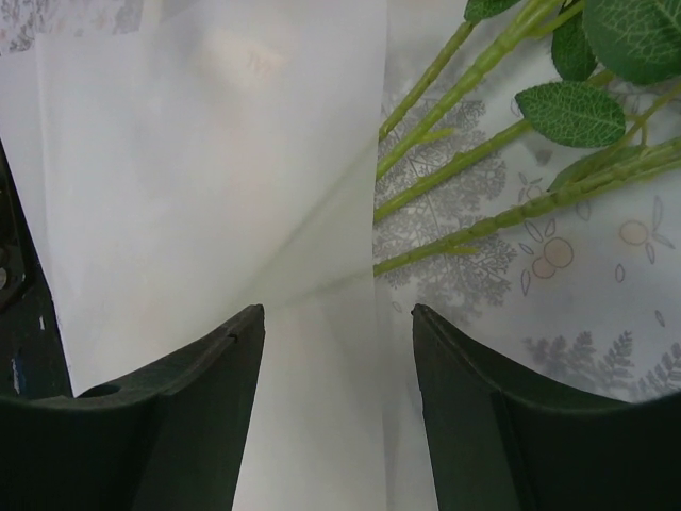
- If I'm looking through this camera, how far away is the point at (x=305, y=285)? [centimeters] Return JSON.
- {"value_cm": 20.9}
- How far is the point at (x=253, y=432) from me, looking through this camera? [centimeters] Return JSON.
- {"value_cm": 21.7}
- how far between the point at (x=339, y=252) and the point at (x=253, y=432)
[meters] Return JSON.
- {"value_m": 0.105}
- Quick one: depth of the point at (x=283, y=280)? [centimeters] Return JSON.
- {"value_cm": 21.6}
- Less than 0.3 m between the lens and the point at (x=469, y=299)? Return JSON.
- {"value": true}
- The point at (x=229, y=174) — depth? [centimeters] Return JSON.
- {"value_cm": 24.4}
